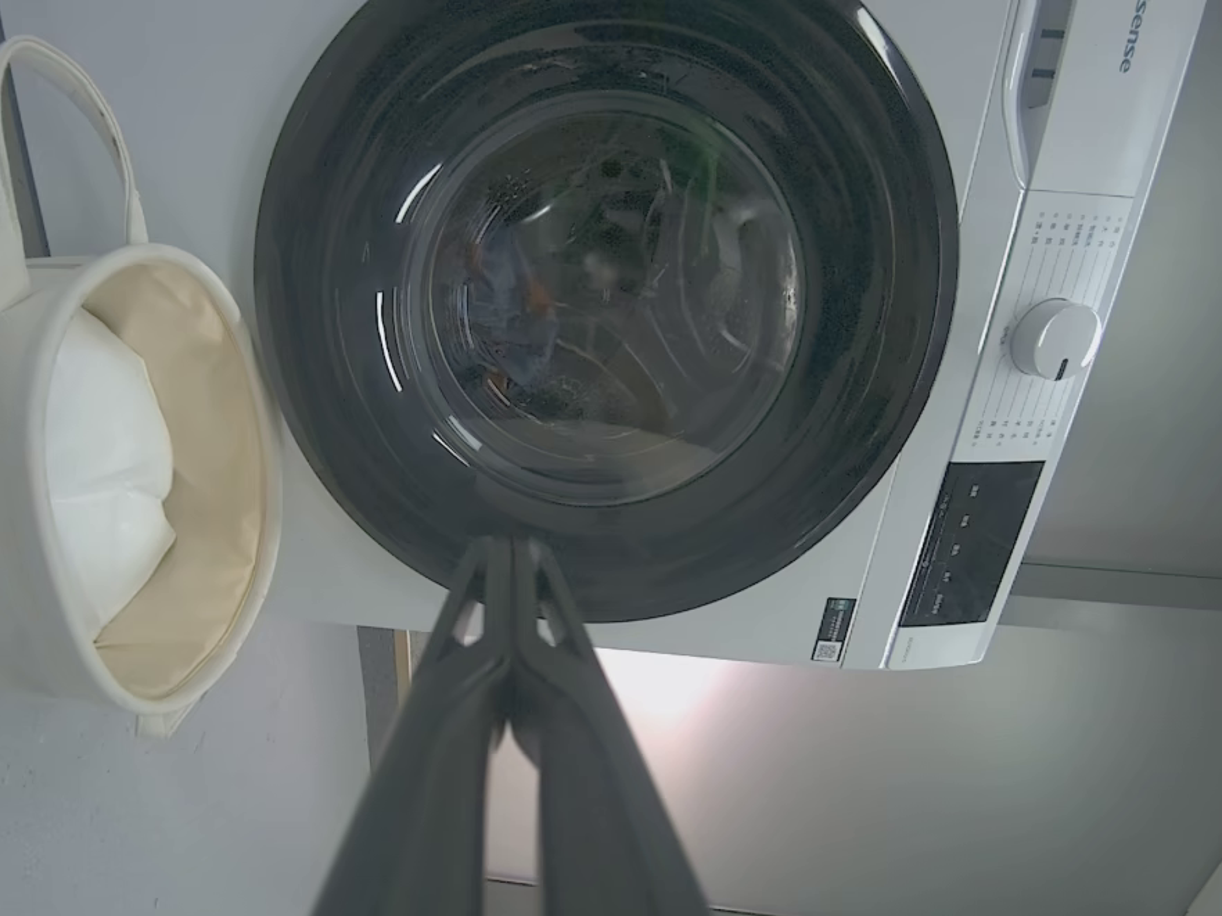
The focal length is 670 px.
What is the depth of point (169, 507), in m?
0.576
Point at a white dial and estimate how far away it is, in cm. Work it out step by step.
Location: (1059, 327)
Opposite edges: (1015, 327), (1094, 350)
Size in the image = sqrt((1094 - 1015)^2 + (350 - 327)^2) = 82 px
True size: about 5.4 cm
Depth = focal length * true size / size in the image = 670 * 5.4 / 82 = 44.1 cm
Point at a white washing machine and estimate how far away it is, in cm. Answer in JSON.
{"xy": [664, 258], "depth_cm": 50.5}
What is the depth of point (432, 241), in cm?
50.5
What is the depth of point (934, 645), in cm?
57.6
